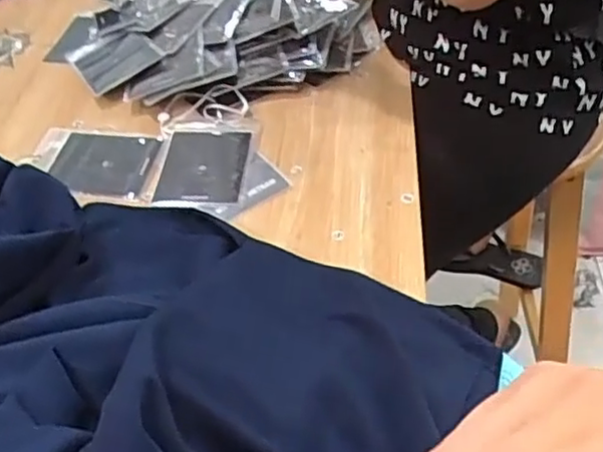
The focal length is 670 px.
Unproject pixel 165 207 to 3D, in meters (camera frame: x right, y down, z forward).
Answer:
(-0.122, -0.016, 0.600)

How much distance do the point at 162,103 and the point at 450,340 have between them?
0.395 meters

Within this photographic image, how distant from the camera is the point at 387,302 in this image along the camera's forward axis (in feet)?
1.638

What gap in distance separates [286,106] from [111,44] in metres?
0.243

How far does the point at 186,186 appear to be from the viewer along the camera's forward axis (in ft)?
2.041

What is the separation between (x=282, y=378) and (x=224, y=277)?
99 mm

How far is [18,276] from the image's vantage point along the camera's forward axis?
1.426ft

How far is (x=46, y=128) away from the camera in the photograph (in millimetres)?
700

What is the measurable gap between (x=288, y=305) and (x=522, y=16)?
353 millimetres

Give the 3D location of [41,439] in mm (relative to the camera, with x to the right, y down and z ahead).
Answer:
(-120, 99, 313)

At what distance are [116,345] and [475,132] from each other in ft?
1.348

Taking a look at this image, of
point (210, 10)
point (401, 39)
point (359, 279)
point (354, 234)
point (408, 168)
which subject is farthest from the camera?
point (210, 10)

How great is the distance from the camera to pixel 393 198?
1.973ft

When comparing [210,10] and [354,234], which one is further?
[210,10]

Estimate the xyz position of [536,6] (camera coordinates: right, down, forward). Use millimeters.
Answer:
(208, -195, 590)

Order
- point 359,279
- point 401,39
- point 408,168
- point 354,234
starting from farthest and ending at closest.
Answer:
point 401,39 > point 408,168 > point 354,234 > point 359,279

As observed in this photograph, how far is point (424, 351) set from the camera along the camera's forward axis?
0.472 m

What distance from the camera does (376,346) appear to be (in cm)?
45.6

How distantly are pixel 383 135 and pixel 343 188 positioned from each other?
87 millimetres

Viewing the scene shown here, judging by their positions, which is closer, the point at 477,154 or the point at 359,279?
the point at 359,279

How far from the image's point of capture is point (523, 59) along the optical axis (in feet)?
2.100

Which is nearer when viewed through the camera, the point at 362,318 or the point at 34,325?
the point at 34,325

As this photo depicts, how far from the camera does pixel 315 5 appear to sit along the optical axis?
77.3 cm
